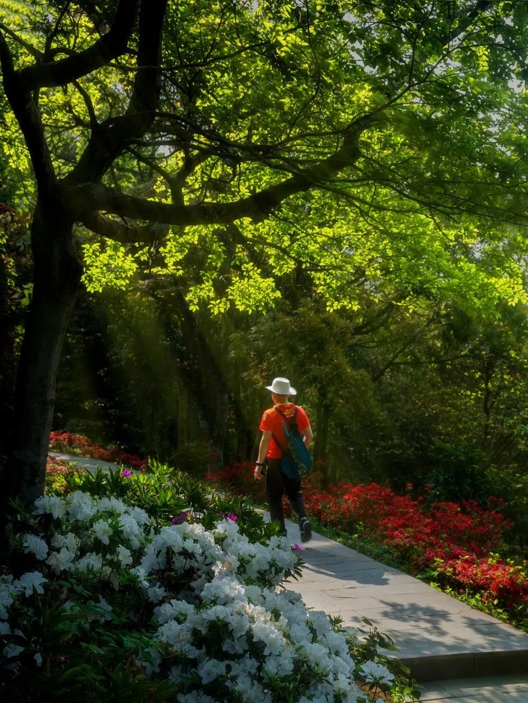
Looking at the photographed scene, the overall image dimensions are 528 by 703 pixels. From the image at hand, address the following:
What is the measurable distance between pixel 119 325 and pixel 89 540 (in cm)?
1930

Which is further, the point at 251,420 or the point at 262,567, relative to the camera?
the point at 251,420

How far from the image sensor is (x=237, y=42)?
332 inches

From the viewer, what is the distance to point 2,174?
11820 mm

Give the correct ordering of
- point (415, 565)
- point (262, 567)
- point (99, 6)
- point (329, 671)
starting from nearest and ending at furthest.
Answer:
point (329, 671), point (262, 567), point (99, 6), point (415, 565)

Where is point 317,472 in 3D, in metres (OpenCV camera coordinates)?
(1.12, 2.54, 15.52)

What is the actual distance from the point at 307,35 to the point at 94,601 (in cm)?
586

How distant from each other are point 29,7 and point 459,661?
32.8ft

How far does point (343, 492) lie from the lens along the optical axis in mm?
15930

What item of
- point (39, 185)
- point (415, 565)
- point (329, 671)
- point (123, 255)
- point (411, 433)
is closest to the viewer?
point (329, 671)

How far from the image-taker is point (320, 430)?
1761 centimetres

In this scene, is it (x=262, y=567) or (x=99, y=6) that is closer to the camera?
(x=262, y=567)

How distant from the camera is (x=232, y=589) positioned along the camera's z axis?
3205mm

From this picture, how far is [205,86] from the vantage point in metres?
7.98

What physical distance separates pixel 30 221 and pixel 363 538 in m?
7.37

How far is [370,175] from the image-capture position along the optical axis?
6.60 m

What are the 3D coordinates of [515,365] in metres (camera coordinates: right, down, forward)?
(6.10, 0.33, 17.92)

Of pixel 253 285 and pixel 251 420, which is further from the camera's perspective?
pixel 251 420

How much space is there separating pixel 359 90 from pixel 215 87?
1.71 meters

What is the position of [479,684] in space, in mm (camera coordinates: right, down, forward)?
(1628, 2515, 5570)

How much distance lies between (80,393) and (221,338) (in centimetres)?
822

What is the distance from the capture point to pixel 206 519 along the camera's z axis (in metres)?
4.55

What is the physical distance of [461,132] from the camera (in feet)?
22.4
